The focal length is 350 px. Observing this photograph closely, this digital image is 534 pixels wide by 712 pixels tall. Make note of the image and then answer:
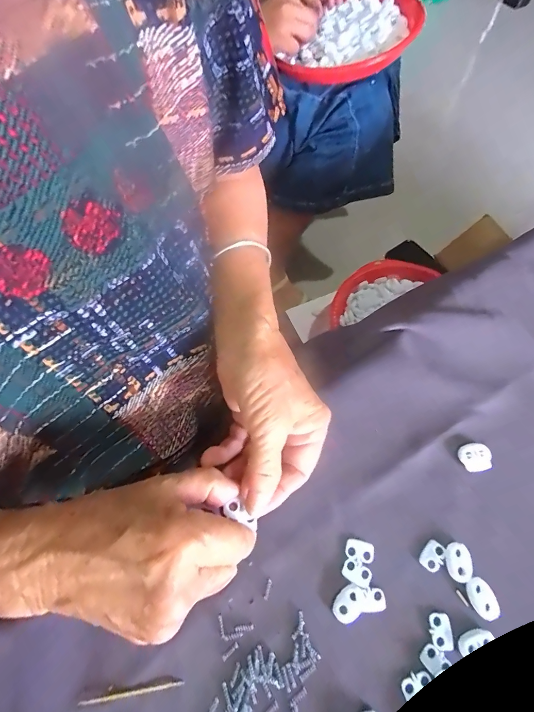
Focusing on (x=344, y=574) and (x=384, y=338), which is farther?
(x=384, y=338)

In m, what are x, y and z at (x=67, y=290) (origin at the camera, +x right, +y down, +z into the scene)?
(-0.098, -0.032, 0.174)

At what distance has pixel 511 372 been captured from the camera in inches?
11.14

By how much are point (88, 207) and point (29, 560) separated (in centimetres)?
16.5

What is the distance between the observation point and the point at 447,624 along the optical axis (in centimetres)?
22.0

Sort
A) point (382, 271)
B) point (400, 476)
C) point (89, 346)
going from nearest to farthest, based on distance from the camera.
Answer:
point (89, 346), point (400, 476), point (382, 271)

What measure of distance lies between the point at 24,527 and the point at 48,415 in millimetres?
68

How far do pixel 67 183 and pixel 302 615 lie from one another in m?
0.272

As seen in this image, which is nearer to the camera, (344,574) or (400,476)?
(344,574)

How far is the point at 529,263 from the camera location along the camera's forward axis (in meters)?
0.334

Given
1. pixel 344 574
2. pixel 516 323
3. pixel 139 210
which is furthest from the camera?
pixel 516 323

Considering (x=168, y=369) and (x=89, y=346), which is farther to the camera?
(x=168, y=369)

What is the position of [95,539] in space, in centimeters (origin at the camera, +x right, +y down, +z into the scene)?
(-8.0, 8.5, 16.5)

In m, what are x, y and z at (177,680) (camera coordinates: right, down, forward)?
(-0.054, 0.196, 0.214)

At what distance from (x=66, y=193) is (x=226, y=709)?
0.288m

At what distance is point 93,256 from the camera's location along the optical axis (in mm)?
174

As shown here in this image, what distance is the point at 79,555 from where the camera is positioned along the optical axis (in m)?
0.162

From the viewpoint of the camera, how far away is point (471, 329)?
305mm

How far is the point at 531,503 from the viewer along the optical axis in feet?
0.851

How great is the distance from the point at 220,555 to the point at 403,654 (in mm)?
139

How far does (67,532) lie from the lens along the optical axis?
0.168 meters

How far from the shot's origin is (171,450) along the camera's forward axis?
29.0 centimetres

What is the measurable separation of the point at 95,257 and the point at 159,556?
144mm
